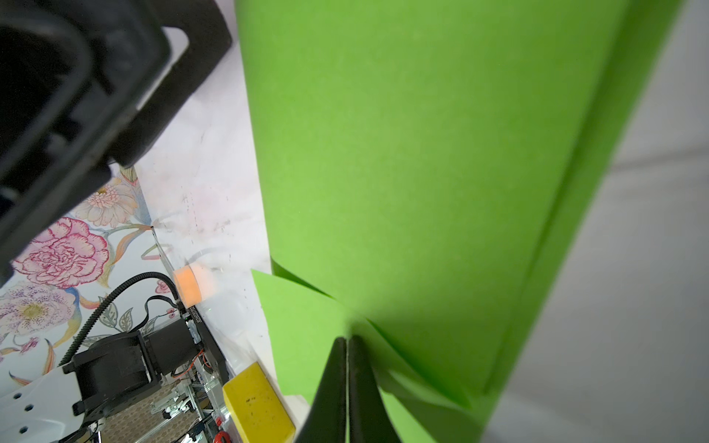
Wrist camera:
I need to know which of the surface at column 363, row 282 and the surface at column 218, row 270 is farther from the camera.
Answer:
The surface at column 218, row 270.
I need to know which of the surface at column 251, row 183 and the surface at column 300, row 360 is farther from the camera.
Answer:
The surface at column 300, row 360.
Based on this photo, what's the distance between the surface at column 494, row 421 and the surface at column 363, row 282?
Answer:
Around 1.8 in.
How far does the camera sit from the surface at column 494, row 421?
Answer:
Around 2.4 in.
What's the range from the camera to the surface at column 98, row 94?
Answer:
Around 2.1 in.
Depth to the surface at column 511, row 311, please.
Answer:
Around 2.0 in.
